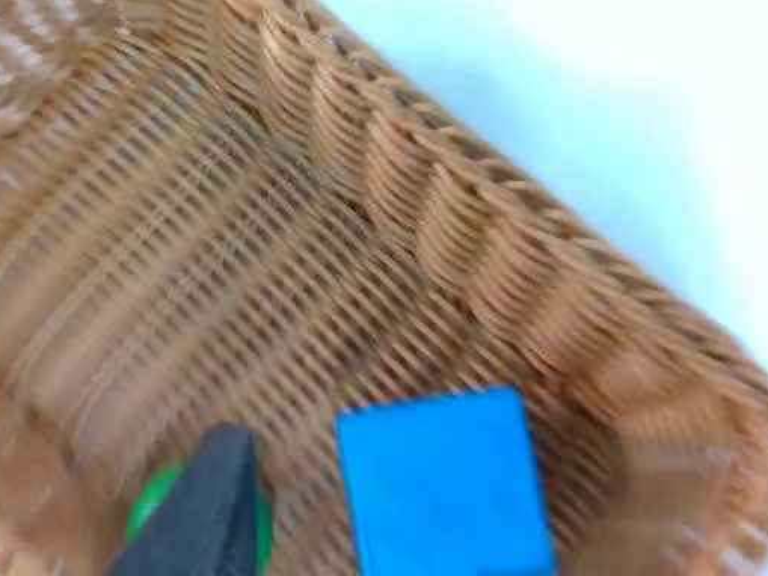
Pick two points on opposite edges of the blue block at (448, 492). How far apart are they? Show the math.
Physical size ≈ 5.1 cm
Opposite edges: (351, 508), (537, 479)
Size in the image = √((537 - 351)² + (508 - 479)²) = 188 px
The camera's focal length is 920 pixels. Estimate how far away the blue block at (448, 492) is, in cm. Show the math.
Distance = focal length × physical size / size in the image = 920 × 5.1 / 188 = 25.0 cm
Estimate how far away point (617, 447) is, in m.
0.302
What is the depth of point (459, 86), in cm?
34.3
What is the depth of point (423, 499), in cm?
24.9
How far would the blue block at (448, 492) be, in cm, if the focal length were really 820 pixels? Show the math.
Distance = focal length × physical size / size in the image = 820 × 5.1 / 188 = 22.2 cm
